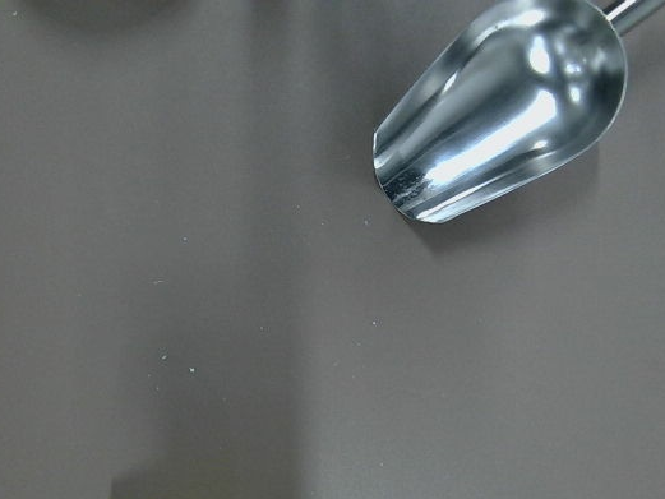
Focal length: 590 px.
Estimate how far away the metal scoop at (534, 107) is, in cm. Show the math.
True span ~ 9.6 cm
Edges: (461, 34), (580, 153)
Span in pixels = sqrt((580 - 461)**2 + (153 - 34)**2) = 168 px
Distance = focal length * true span / span in pixels = 590 * 9.6 / 168 = 33.7 cm
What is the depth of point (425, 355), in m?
0.364
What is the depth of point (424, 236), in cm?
36.6
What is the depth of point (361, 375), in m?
0.366
